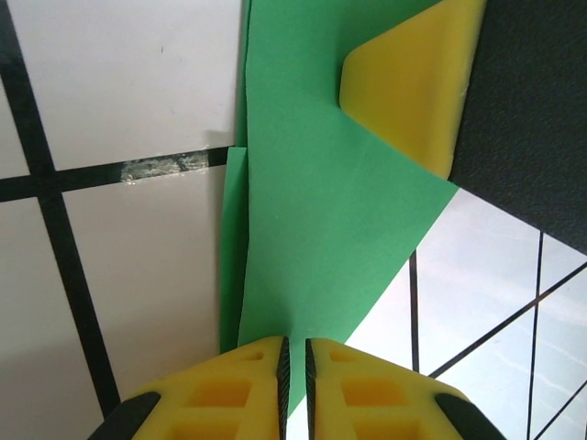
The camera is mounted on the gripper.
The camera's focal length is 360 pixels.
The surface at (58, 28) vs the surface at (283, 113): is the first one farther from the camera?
No
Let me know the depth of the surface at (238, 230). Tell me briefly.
8.8 cm or so.
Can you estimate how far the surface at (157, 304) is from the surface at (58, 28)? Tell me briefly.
My estimate is 5.6 cm.
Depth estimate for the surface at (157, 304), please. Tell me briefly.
Somewhere near 8.1 cm.
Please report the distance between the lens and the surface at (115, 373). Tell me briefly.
I'd estimate 7.8 cm.
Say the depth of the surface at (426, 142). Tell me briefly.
The camera is 7.4 cm from the surface at (426, 142).
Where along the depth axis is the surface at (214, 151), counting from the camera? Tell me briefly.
Roughly 8.2 cm.
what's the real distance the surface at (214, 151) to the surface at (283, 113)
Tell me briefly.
The distance is about 2.0 cm.
